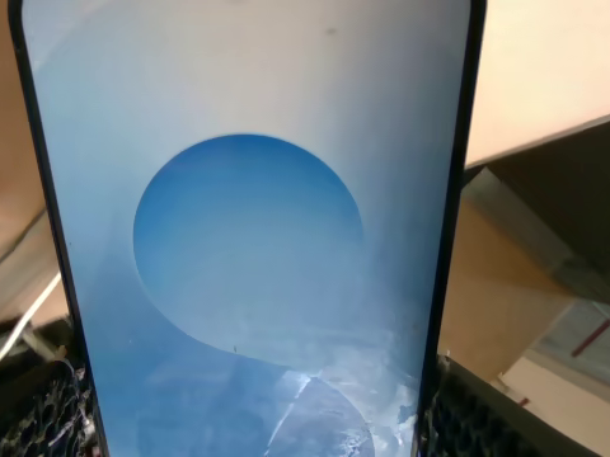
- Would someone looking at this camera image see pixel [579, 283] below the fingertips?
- no
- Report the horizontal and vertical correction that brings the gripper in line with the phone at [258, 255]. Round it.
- 0.00 m to the right; 0.03 m up
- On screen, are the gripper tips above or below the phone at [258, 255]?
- below
